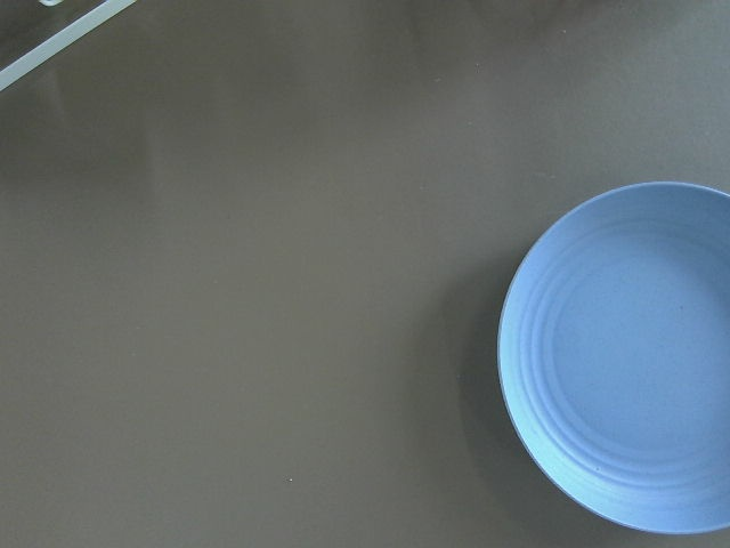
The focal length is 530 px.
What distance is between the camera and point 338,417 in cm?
36.5

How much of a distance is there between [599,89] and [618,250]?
0.118 meters

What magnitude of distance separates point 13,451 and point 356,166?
1.018ft

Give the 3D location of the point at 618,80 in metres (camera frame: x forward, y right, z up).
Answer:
(0.384, 0.183, 0.142)

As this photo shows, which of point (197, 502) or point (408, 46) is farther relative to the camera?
point (408, 46)

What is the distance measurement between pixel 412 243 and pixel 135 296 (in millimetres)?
198

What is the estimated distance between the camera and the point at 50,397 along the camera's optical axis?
367 millimetres

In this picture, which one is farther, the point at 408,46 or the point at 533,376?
the point at 408,46

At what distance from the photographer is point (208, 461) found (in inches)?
14.29

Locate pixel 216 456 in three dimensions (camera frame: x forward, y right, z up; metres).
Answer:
(0.363, -0.102, -0.123)

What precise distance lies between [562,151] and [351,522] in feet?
0.977

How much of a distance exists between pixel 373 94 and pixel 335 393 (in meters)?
0.215

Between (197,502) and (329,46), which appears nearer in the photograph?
(197,502)

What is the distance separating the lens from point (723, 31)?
0.386 metres

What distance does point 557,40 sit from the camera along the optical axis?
1.268 feet

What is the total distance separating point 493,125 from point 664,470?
0.862ft

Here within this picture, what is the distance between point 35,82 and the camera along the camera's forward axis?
0.387 metres

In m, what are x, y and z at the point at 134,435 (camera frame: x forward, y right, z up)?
(0.365, -0.159, -0.109)

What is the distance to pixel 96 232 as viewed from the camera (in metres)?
0.377

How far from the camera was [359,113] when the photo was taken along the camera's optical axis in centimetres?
38.3

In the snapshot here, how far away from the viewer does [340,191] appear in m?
0.378
